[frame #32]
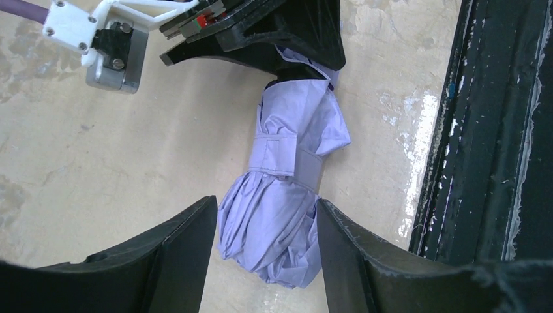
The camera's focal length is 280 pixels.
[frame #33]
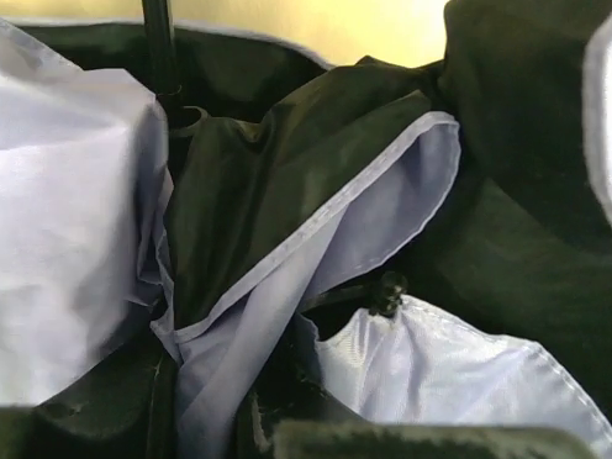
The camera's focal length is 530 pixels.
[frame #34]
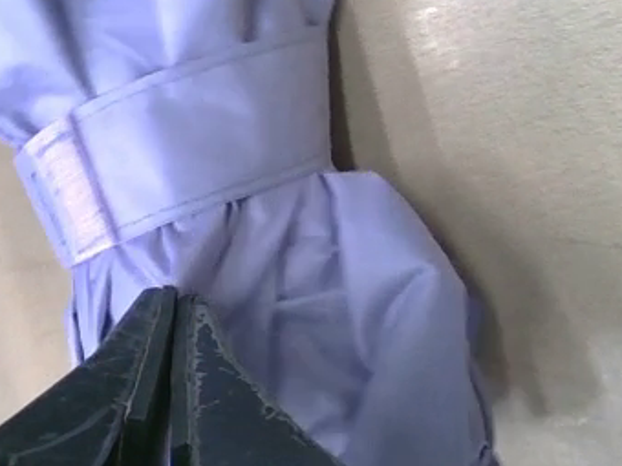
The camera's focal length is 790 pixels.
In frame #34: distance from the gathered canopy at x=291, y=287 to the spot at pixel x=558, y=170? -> 6.9 cm.
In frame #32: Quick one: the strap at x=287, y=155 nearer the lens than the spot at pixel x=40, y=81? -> Yes.
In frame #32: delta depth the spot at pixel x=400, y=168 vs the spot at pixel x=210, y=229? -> 13.5 cm.
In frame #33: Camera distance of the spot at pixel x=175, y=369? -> 8.9 cm.
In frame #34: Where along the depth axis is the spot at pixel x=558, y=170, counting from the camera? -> 17.4 cm.
